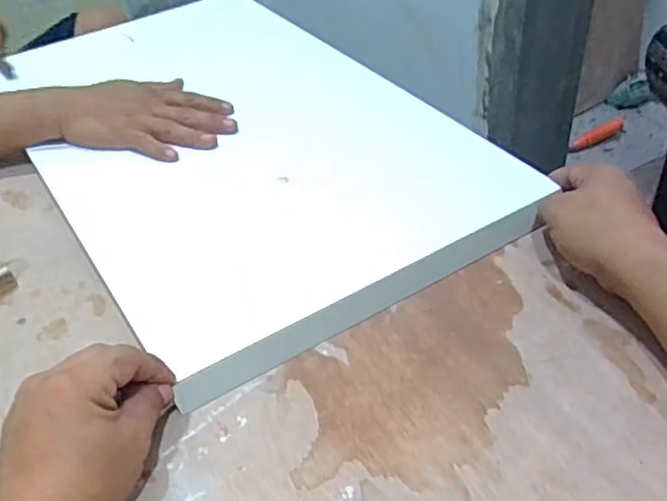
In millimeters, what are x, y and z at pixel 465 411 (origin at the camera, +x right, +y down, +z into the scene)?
(86, 105, 400)

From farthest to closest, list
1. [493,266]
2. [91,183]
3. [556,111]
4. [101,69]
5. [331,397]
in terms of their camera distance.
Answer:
[556,111], [101,69], [91,183], [493,266], [331,397]

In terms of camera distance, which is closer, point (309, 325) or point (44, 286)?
point (309, 325)

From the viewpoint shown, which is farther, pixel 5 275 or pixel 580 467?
pixel 5 275

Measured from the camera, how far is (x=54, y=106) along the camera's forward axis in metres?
0.67

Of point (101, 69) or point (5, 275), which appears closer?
point (5, 275)

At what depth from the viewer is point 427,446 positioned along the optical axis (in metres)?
0.38

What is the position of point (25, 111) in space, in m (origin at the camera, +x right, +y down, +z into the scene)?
(-0.300, -0.131, 0.670)

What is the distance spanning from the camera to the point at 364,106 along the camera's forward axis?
67.3cm

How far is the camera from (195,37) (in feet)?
2.86

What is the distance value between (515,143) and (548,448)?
0.75 metres

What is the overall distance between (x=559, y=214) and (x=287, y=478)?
0.903 feet

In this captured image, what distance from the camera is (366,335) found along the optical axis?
1.512ft

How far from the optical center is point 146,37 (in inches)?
34.58

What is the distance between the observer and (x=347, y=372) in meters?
0.43

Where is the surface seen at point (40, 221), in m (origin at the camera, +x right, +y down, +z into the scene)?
(-0.273, -0.023, 0.624)

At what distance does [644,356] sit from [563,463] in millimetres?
107

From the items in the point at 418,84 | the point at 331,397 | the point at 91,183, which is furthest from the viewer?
the point at 418,84

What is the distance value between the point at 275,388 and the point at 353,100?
1.180 feet

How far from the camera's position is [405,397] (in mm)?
414

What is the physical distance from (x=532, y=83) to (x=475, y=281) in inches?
23.28

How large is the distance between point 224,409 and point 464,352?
0.559 ft

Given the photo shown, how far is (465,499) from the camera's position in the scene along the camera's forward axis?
352 mm
